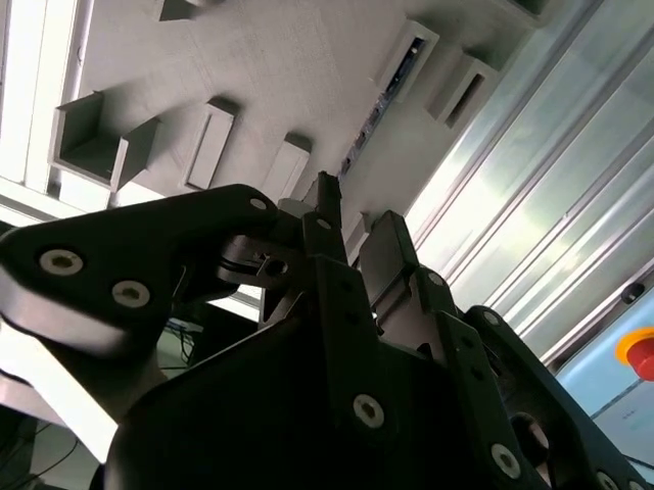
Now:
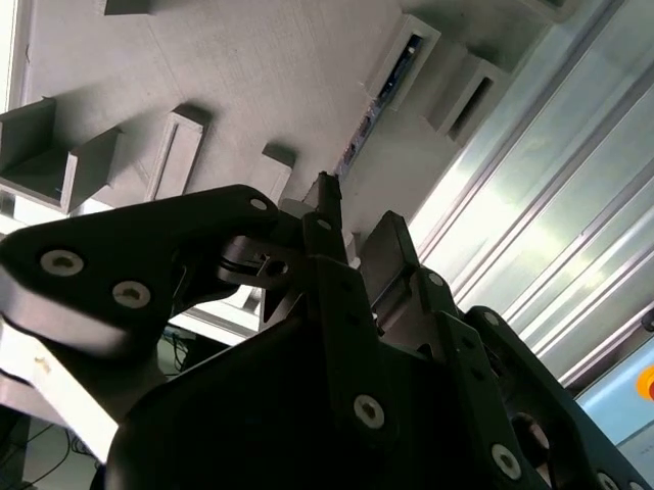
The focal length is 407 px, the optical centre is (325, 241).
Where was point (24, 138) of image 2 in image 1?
[78, 126]
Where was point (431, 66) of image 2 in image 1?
[431, 65]
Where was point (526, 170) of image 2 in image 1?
[515, 158]
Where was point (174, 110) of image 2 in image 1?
[208, 102]
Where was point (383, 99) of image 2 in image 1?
[390, 93]
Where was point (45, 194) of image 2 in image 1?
[98, 174]
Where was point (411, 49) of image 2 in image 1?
[414, 50]
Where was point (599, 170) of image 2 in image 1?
[579, 157]
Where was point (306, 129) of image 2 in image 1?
[322, 119]
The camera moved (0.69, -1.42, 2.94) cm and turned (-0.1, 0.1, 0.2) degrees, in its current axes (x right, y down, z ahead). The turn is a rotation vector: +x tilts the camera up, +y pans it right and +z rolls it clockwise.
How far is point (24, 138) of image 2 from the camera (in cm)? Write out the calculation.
Match in image 1: (78, 126)
Lens distortion: small
Corrected for the turn = (78, 126) rotated by (0.1, -0.1, -0.2) degrees = (77, 126)
Parallax in x = 77 - 24 = 53 px
Pixels from centre = 77 - 325 = -248 px
Depth = (focal length * move right - pixels from centre * move ahead) / parallax = (407 * 0.69 - (-248) * 2.94) / 53 = (280.83 - (-729.12)) / 53 = 1009.95 / 53 = 19.1 cm
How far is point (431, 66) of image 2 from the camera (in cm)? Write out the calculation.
Match in image 1: (431, 65)
Lens distortion: small
Corrected for the turn = (431, 65) rotated by (0.1, -0.1, -0.2) degrees = (430, 64)
Parallax in y = 64 - 66 = -2 px, too small to triangulate
Estimated depth ~ 18.7 cm
